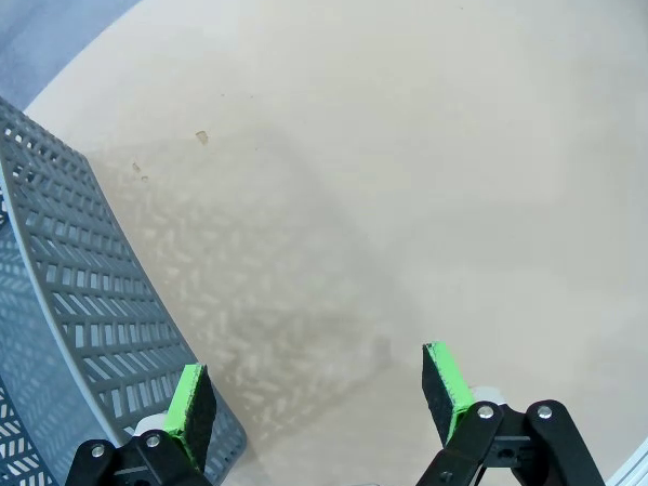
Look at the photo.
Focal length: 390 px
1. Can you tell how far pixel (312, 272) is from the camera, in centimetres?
25.1
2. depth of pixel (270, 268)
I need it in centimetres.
25.4
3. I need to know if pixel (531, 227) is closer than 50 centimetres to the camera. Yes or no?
yes
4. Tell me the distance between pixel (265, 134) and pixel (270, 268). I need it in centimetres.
9.5
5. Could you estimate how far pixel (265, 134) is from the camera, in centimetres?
26.8
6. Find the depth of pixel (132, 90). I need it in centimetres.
28.9
